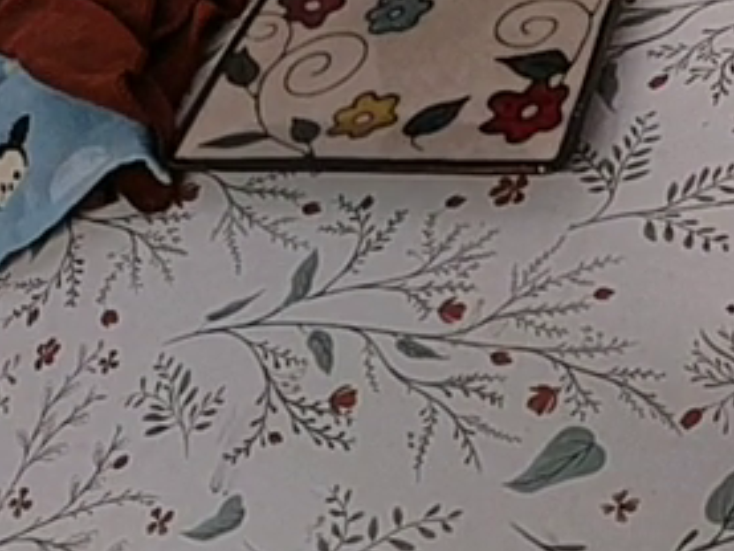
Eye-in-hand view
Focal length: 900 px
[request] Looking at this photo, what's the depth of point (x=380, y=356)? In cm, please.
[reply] Depth: 34.3 centimeters.
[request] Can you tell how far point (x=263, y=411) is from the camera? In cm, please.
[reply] Roughly 35.1 centimeters.
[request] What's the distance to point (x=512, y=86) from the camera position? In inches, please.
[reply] It's about 15.4 inches away.
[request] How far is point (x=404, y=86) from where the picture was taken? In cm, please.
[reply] The depth is 41.8 centimeters.
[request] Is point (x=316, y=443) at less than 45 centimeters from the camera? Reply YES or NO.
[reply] YES
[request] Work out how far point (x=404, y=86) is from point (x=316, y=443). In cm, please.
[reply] 17.7 centimeters
